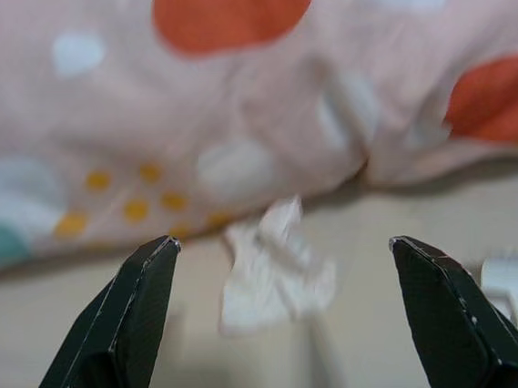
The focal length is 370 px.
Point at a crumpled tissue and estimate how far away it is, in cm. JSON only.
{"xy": [275, 270], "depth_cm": 22.2}
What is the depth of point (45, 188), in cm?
18.7
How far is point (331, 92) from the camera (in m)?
0.182
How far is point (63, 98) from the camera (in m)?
0.179
